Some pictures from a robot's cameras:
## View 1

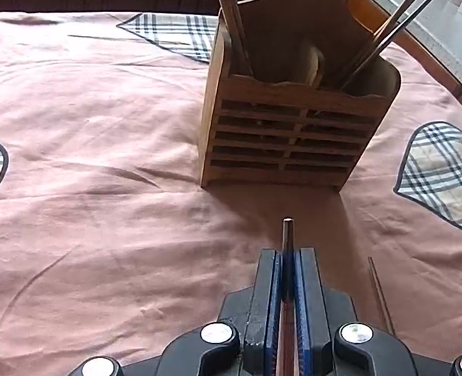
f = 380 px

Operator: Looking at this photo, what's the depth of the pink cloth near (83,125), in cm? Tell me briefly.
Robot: 35.9 cm, roughly.
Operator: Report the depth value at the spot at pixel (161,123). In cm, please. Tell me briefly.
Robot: About 38.1 cm.
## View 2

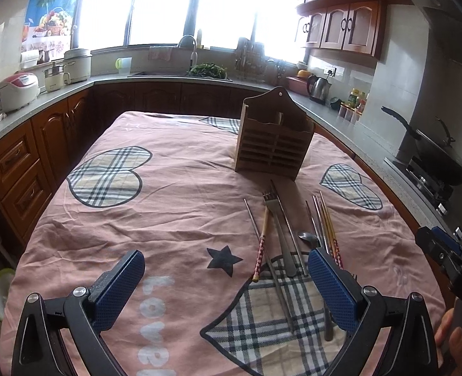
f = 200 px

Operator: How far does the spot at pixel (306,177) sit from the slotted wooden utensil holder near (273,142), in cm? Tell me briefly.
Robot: I'd say 13.8 cm.
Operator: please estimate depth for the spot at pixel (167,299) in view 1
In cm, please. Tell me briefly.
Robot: Approximately 26.4 cm.
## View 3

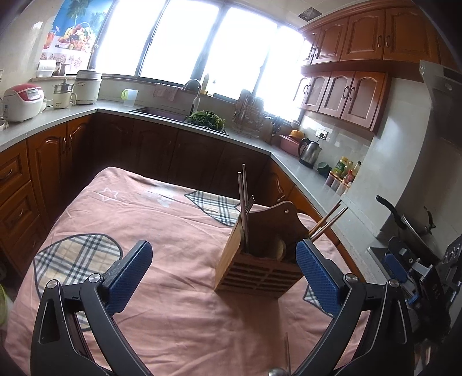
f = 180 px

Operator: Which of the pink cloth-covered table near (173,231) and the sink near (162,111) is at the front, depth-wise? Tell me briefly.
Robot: The closer one is the pink cloth-covered table.
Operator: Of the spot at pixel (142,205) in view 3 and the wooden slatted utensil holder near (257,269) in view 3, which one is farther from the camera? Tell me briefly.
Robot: The spot at pixel (142,205) in view 3 is more distant.
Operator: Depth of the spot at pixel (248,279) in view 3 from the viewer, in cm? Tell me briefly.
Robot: The depth is 27.1 cm.
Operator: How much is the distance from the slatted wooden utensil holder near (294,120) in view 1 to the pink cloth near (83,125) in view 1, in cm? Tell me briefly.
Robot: Close to 20.6 cm.
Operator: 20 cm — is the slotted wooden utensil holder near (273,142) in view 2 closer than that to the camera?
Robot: No
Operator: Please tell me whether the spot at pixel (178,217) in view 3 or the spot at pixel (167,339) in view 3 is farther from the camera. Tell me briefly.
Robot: the spot at pixel (178,217) in view 3
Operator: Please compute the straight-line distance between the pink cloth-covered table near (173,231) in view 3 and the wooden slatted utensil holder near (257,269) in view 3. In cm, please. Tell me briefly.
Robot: Close to 21.0 cm.
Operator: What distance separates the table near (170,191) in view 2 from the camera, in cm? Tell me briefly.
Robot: 32.0 cm, roughly.
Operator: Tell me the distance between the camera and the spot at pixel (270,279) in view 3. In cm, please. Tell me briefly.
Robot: 27.3 cm, roughly.
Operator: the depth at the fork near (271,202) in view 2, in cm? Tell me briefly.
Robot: Its depth is about 34.6 cm.
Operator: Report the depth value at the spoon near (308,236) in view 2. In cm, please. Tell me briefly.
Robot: It's about 29.0 cm away.
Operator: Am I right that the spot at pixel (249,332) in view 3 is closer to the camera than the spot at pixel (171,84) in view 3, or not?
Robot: Yes
